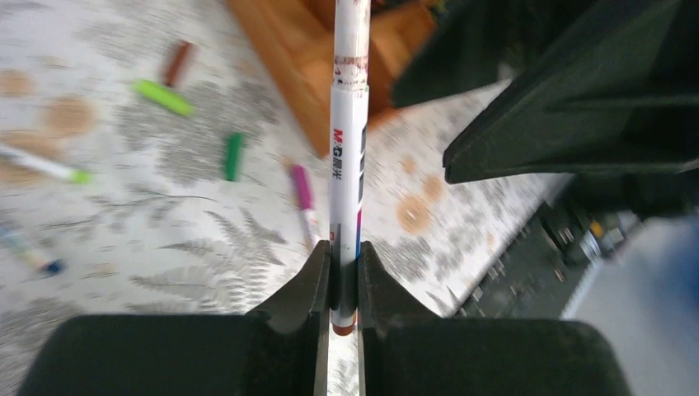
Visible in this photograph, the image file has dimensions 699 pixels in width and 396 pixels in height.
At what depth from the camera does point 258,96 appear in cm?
32.6

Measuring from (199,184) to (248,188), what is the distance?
40 millimetres

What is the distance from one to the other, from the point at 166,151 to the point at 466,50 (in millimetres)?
240

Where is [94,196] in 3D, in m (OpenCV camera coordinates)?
(-0.189, -0.003, 0.258)

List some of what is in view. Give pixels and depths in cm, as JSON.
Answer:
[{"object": "white pen", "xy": [348, 165], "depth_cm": 9.8}, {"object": "light green cap", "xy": [165, 97], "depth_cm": 28.3}, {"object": "green-tipped pen", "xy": [45, 165], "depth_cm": 24.2}, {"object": "dark red cap", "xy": [176, 63], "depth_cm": 29.1}, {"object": "magenta-ended pen", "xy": [303, 194], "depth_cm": 31.9}, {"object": "blue-tipped pen", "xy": [29, 254], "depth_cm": 23.7}]

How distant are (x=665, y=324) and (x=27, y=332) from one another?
77.5 centimetres

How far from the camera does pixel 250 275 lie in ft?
0.974

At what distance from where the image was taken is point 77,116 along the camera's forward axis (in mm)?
262

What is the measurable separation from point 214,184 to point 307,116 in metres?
0.100

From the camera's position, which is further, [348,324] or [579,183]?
[579,183]

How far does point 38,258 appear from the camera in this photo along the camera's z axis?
0.239m

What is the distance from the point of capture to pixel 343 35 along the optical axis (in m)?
0.082

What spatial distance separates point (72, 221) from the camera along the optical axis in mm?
250

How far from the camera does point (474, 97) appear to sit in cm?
44.8

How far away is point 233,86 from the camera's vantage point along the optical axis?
1.040ft

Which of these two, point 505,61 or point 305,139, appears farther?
point 305,139

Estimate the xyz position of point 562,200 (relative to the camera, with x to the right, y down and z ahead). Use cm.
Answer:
(28.8, -0.1, 48.0)

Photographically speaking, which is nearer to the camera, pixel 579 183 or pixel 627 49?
pixel 627 49
